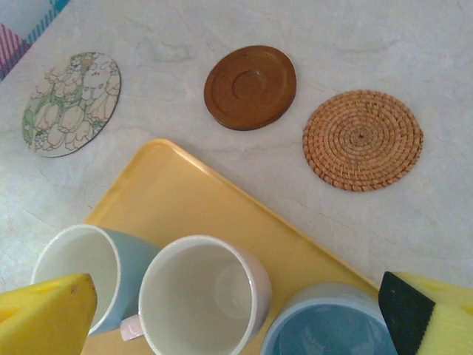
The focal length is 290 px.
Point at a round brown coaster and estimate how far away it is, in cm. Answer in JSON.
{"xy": [363, 137], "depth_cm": 28.1}
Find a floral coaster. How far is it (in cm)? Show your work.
Pixel: (71, 105)
Opposite edges: (34, 150), (110, 57)
Apparent span = sqrt((110 - 34)**2 + (150 - 57)**2) = 120 px
Real span ~ 18.0 cm
Distance = focal length * real span / apparent span = 290 * 18.0 / 120 = 43.5 cm
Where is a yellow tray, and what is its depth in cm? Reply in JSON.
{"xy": [166, 197], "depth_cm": 33.0}
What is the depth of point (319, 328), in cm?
24.0
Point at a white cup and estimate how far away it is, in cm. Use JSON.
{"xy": [205, 293], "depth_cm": 26.3}
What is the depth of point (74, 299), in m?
0.08
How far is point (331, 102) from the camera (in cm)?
30.3
